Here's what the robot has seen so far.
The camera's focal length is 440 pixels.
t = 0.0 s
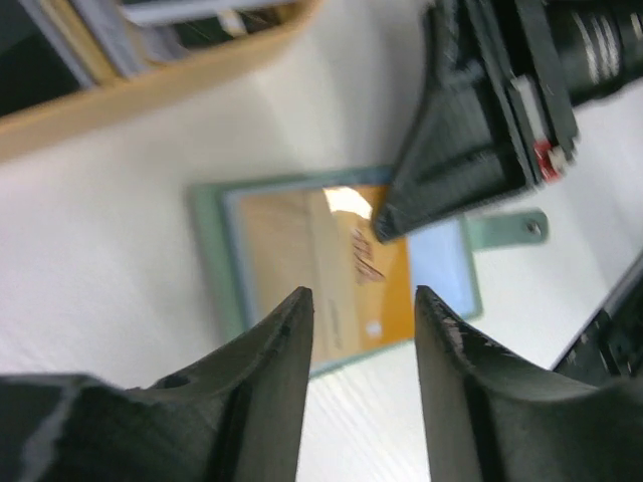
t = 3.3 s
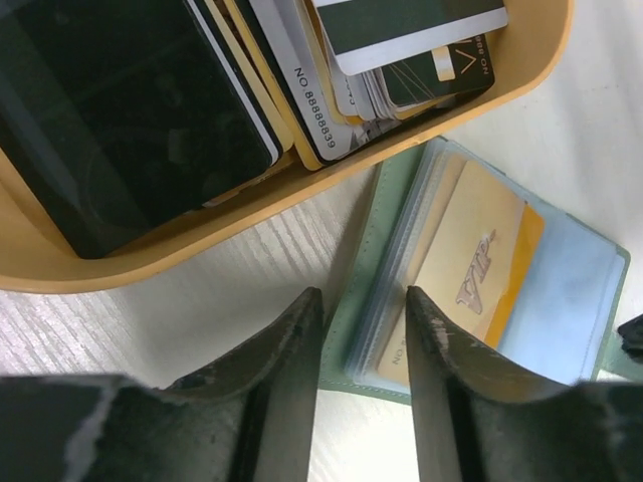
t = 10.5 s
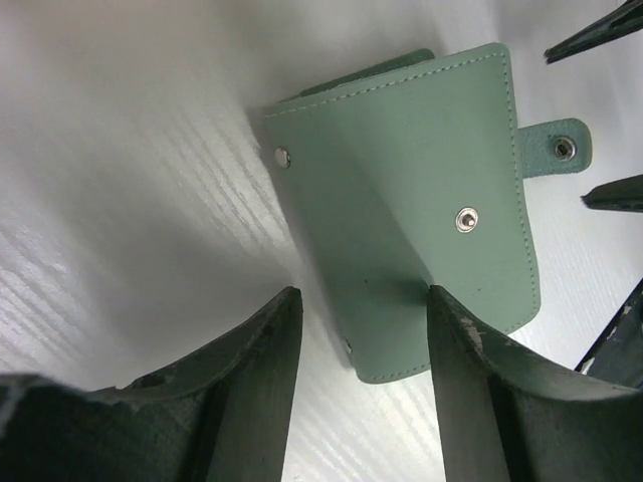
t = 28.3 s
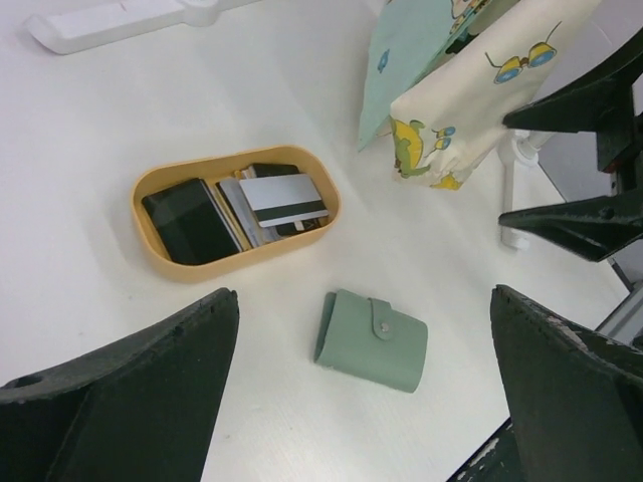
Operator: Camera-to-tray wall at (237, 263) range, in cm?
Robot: 39.7
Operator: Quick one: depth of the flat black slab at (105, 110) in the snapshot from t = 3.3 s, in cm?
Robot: 11.0
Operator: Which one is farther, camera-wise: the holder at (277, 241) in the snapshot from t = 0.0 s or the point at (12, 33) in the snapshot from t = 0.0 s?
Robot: holder at (277, 241) in the snapshot from t = 0.0 s
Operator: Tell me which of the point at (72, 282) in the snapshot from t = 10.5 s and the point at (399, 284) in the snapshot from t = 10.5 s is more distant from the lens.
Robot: point at (399, 284) in the snapshot from t = 10.5 s
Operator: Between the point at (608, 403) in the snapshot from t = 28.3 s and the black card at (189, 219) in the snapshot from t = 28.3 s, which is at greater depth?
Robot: black card at (189, 219) in the snapshot from t = 28.3 s
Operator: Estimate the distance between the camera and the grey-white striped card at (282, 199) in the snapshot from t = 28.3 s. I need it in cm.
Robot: 44.0
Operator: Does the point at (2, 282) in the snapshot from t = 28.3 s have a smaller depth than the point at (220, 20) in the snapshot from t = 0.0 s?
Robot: No.
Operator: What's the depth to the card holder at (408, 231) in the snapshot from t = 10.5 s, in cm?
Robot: 14.1
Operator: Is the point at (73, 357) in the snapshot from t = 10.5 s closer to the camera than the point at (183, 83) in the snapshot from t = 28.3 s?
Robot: Yes.
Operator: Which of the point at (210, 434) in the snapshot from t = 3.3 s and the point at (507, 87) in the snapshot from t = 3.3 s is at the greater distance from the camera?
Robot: point at (507, 87) in the snapshot from t = 3.3 s
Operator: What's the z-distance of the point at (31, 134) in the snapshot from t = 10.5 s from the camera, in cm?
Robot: 11.7
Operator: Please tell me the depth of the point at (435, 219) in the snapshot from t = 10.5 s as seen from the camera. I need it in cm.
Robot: 14.1
